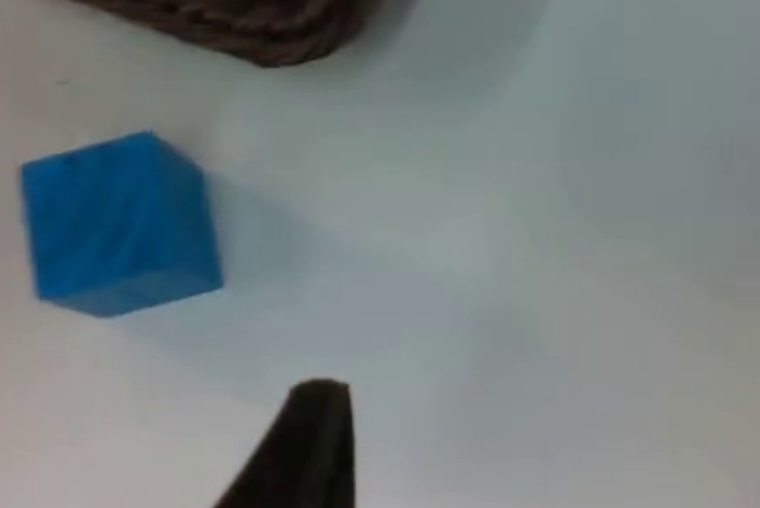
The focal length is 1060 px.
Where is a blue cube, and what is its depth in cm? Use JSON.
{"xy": [115, 210], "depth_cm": 35.7}
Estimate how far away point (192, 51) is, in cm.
42.3
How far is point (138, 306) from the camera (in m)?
0.389
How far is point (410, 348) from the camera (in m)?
0.374
